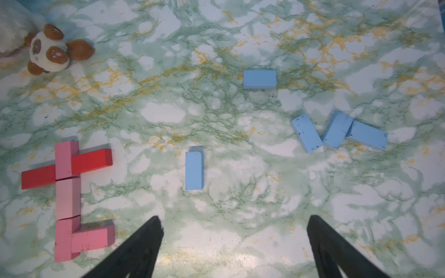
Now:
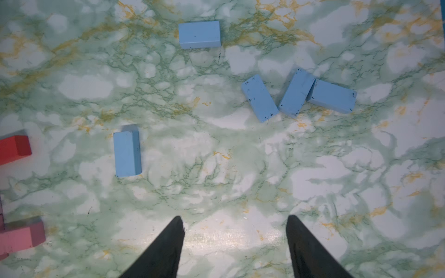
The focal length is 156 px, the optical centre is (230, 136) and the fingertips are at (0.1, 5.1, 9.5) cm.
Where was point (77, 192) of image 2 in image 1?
[147, 201]
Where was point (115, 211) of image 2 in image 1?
[177, 220]
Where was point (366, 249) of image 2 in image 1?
[402, 274]
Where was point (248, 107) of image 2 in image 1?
[295, 138]
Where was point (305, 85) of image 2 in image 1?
[345, 125]
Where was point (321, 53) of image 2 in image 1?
[356, 99]
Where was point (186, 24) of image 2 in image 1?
[250, 71]
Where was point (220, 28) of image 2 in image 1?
[276, 76]
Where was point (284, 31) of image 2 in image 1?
[325, 80]
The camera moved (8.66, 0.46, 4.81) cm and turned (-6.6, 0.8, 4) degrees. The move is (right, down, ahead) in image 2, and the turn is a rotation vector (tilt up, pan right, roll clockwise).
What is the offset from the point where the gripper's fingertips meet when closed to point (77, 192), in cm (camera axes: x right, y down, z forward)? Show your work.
In image 1: (147, 201)
Lens distortion: small
With the camera's turn undone = (147, 201) rotated by (6.6, -0.8, -4) degrees = (152, 187)
Shift in x = 152 - 77 = 75 px
Pixels from centre = 152 - 230 = -78 px
Depth = (focal length * move right - pixels from centre * move ahead) / shift = (156 * 8.66 - (-78) * 4.81) / 75 = (1350.96 - (-375.18)) / 75 = 1726.14 / 75 = 23.0 cm
Right of the camera: about -22.7 cm
Down from the camera: about 7.8 cm
From the fingertips = (right, down, depth) - fingertips = (-22.7, 7.8, 23.0) - (0.1, 5.1, 9.5) = (-22.8, 2.7, 13.5) cm
If I closed now, would that point be between the fingertips? no
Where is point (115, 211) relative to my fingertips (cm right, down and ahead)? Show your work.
In image 1: (177, 220)
Lens distortion: small
With the camera's turn undone = (177, 220) rotated by (6.6, -0.8, -4) degrees = (183, 202)
Shift in x = 183 - 115 = 68 px
Pixels from centre = 183 - 230 = -47 px
Depth = (focal length * move right - pixels from centre * move ahead) / shift = (156 * 8.66 - (-47) * 4.81) / 68 = (1350.96 - (-226.07)) / 68 = 1577.03 / 68 = 23.2 cm
Right of the camera: about -17.3 cm
Down from the camera: about 10.5 cm
From the fingertips = (right, down, depth) - fingertips = (-17.3, 10.5, 23.2) - (0.1, 5.1, 9.5) = (-17.4, 5.4, 13.7) cm
If I closed now, would that point be between the fingertips? no
